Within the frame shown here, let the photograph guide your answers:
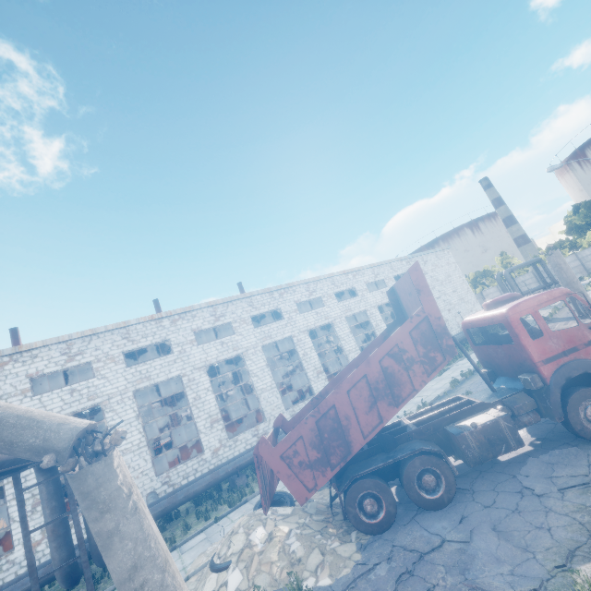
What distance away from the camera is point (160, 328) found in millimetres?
20203

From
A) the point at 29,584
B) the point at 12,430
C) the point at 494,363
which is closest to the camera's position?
the point at 12,430

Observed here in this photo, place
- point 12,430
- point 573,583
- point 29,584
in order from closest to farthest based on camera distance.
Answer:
point 12,430
point 573,583
point 29,584

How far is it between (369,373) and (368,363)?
0.26 meters

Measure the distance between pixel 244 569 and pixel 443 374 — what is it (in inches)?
708

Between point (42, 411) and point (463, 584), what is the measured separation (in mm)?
6883

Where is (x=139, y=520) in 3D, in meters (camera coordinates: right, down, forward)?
(-1.29, 1.86, 2.44)

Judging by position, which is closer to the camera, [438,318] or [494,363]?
[438,318]

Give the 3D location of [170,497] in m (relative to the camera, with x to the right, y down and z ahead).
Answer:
(-5.75, 9.28, 13.59)

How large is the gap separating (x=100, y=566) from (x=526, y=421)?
46.4ft

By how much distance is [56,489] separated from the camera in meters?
9.98

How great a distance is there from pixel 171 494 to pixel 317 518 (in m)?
9.36

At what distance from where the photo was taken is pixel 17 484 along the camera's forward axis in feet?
25.3

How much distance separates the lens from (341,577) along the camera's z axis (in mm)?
6418

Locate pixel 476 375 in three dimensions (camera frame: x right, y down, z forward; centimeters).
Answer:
(1057, 465, 1722)

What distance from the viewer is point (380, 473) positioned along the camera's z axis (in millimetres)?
8000

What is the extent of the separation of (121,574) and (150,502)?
49.6 ft

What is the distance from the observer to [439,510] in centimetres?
725

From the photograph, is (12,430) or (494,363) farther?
(494,363)

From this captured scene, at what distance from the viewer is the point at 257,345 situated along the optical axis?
75.0 feet

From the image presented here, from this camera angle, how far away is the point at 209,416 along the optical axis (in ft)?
63.9

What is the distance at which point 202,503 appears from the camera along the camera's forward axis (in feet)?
49.4

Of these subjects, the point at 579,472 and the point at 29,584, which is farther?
the point at 29,584
